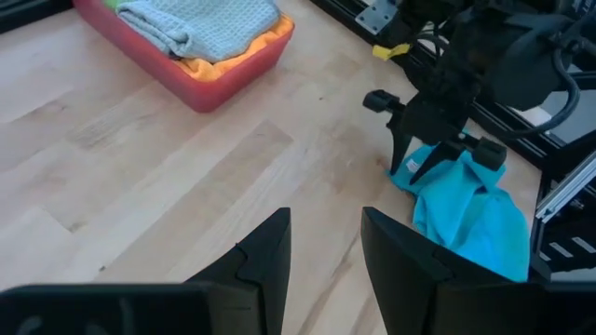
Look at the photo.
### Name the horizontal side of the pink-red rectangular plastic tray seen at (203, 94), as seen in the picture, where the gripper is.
right

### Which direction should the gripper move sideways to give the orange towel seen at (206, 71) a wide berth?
right

